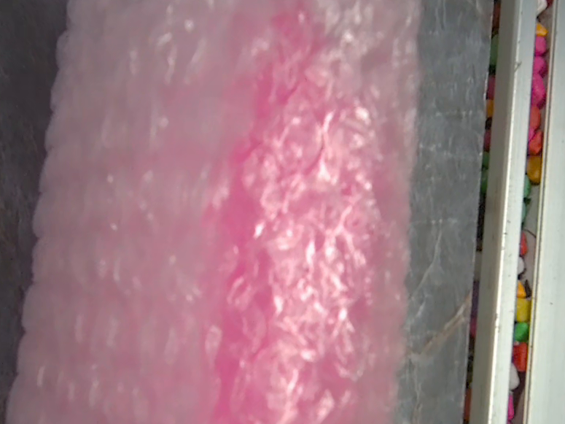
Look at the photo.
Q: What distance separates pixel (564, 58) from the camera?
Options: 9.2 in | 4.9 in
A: 9.2 in
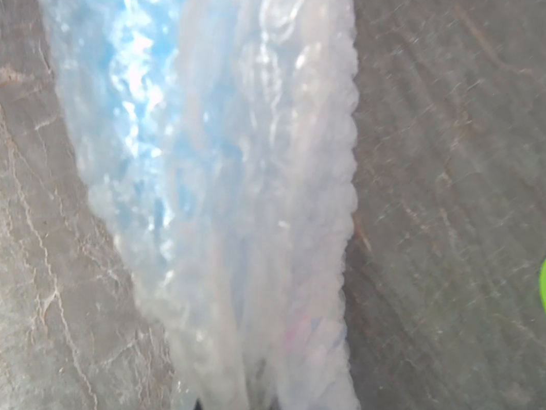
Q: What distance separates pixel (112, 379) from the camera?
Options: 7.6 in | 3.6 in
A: 7.6 in
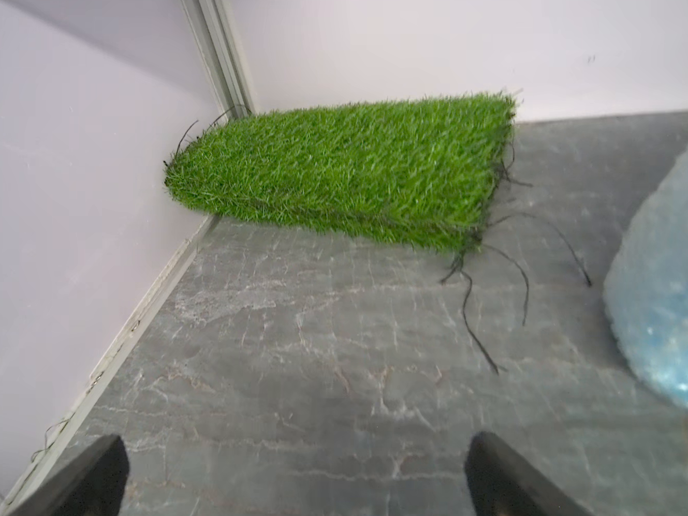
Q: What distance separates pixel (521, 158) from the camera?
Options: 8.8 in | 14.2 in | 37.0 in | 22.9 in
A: 14.2 in
